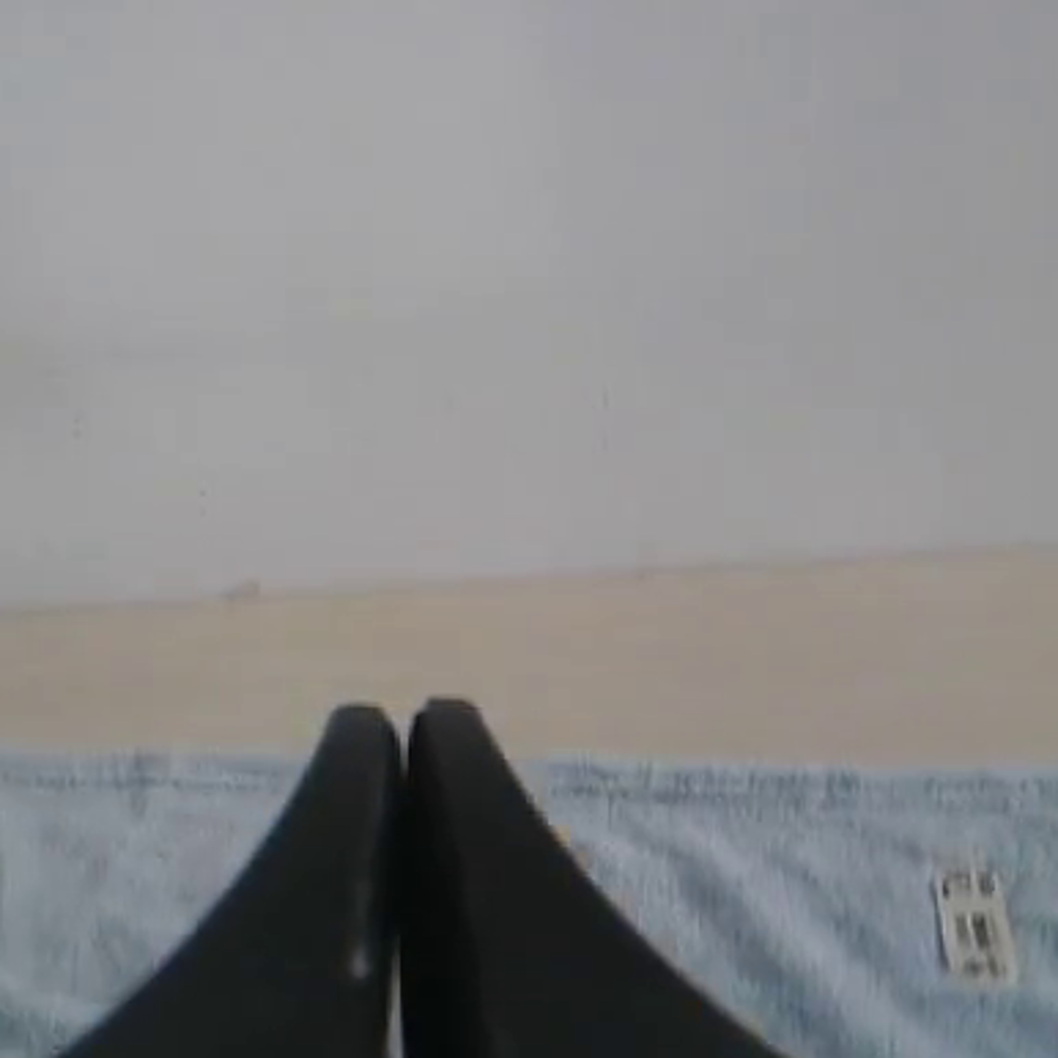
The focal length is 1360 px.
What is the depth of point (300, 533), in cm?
75.4
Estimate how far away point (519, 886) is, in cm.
8.8
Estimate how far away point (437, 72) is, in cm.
63.8
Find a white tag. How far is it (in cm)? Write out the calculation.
Location: (968, 894)
Edges: (940, 931), (1011, 922)
Size in the image = √((1011 − 940)² + (931 − 922)²) = 72 px
Real size ≈ 2.3 cm
Distance = focal length × real size ÷ size in the image = 1360 × 2.3 ÷ 72 = 43.4 cm
